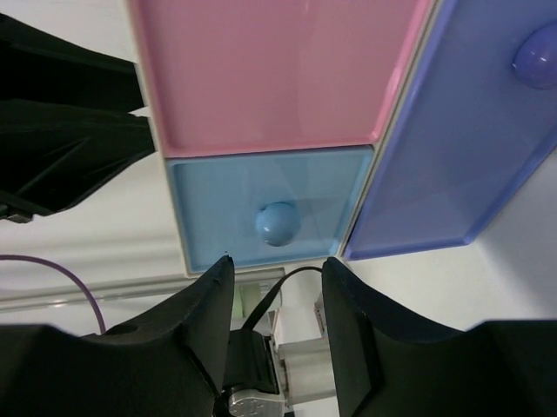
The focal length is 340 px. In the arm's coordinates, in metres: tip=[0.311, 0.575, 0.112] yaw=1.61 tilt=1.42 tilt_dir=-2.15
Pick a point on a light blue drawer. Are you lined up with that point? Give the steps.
Light blue drawer: pixel (264, 208)
Going straight down, the gripper lands at: (508, 243)
Offset right in the picture ~ 0.000 m
Offset up in the picture ~ 0.024 m
Picture right, in the arm's axes = (cos(yaw), sin(yaw)) = (cos(1.61), sin(1.61)) = (-0.039, 0.999)
Picture up, in the arm's axes = (-sin(yaw), cos(yaw)) = (-0.999, -0.039)
Move = offset right * picture right + offset up * picture up = 0.000 * (-0.039, 0.999) + 0.024 * (-0.999, -0.039) = (-0.024, -0.001) m
Goal = tip + move = (0.311, 0.575) + (-0.024, -0.001) = (0.287, 0.574) m
Length of the move = sqrt((-0.024)**2 + (-0.001)**2) = 0.024 m
Lined up (within 0.02 m)? 0.024 >= 0.02, so no
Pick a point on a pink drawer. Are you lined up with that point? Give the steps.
Pink drawer: pixel (246, 76)
Going straight down, the gripper lands at: (508, 243)
Offset right in the picture ~ 0.035 m, ignoring height (the point only appears left of the landing spot because of the viewpoint)
Offset up in the picture ~ 0.072 m
Picture right, in the arm's axes = (cos(yaw), sin(yaw)) = (cos(1.61), sin(1.61)) = (-0.039, 0.999)
Picture up, in the arm's axes = (-sin(yaw), cos(yaw)) = (-0.999, -0.039)
Move = offset right * picture right + offset up * picture up = 0.035 * (-0.039, 0.999) + 0.072 * (-0.999, -0.039) = (-0.073, 0.032) m
Goal = tip + move = (0.311, 0.575) + (-0.073, 0.032) = (0.238, 0.607) m
Length of the move = sqrt((-0.073)**2 + 0.032**2) = 0.080 m
Lined up (within 0.02 m)? 0.080 >= 0.02, so no
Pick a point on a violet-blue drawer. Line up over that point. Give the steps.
Violet-blue drawer: pixel (474, 129)
Going straight down, the gripper lands at: (508, 243)
Offset right in the picture ~ 0.022 m, ignoring height (the point only appears left of the landing spot because of the viewpoint)
Offset up in the picture ~ 0.056 m
Picture right, in the arm's axes = (cos(yaw), sin(yaw)) = (cos(1.61), sin(1.61)) = (-0.039, 0.999)
Picture up, in the arm's axes = (-sin(yaw), cos(yaw)) = (-0.999, -0.039)
Move = offset right * picture right + offset up * picture up = 0.022 * (-0.039, 0.999) + 0.056 * (-0.999, -0.039) = (-0.057, 0.020) m
Goal = tip + move = (0.311, 0.575) + (-0.057, 0.020) = (0.254, 0.595) m
Length of the move = sqrt((-0.057)**2 + 0.020**2) = 0.060 m
Lined up before moving (within 0.02 m)? 0.060 >= 0.02, so no
